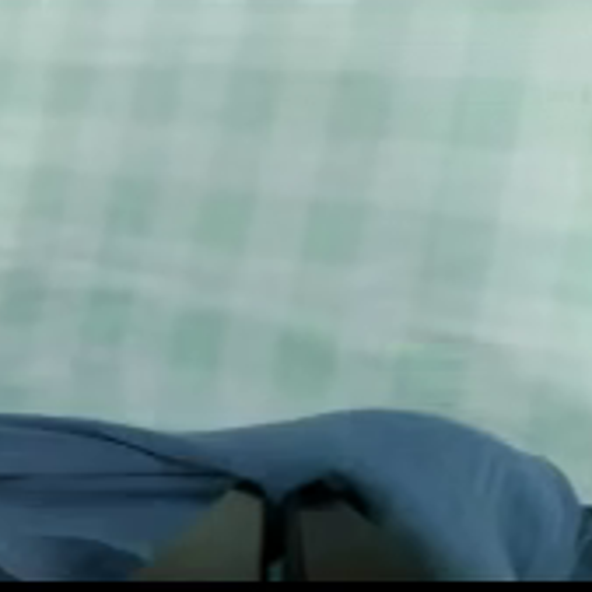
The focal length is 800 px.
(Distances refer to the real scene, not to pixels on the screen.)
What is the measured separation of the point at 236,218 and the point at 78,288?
0.089m

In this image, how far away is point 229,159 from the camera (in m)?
0.384

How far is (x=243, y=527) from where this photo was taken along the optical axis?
0.152 metres

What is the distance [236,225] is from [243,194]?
15mm

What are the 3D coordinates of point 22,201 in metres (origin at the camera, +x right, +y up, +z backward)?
(-0.141, 0.049, -0.413)

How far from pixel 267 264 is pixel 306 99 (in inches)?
3.11

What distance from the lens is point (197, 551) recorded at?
140mm

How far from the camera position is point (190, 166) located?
0.389 m

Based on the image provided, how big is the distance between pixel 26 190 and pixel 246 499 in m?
0.295

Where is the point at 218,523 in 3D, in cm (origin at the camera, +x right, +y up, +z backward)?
(-1.5, -4.4, -15.4)

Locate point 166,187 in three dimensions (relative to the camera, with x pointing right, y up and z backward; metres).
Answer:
(-0.063, 0.053, -0.391)

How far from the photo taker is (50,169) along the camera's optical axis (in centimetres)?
41.1

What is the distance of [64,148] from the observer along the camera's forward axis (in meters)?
0.410

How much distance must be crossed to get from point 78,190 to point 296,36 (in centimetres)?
13.1

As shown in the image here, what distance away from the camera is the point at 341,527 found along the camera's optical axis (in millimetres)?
152

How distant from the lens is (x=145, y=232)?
39.1cm

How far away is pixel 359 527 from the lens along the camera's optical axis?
153 millimetres
